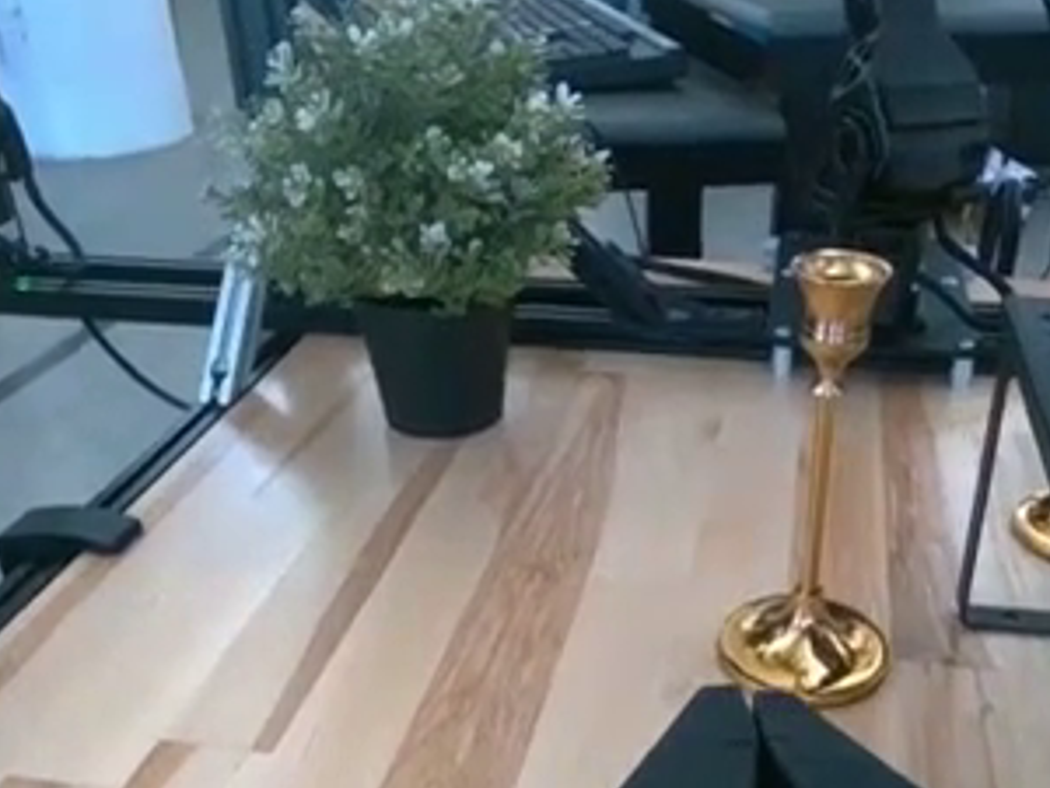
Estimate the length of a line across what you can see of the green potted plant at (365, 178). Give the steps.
True size ≈ 14.7 cm
Opposite edges: (244, 121), (542, 261)
Size in the image = sqrt((542 - 244)^2 + (261 - 121)^2) = 329 px
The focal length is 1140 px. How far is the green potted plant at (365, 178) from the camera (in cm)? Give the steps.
Distance from the camera = focal length * true size / size in the image = 1140 * 14.7 / 329 = 50.9 cm
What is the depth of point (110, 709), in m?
0.431
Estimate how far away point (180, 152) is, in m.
3.732
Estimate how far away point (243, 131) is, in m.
0.530
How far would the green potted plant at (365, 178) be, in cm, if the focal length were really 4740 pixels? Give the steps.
Distance from the camera = focal length * true size / size in the image = 4740 * 14.7 / 329 = 211.8 cm
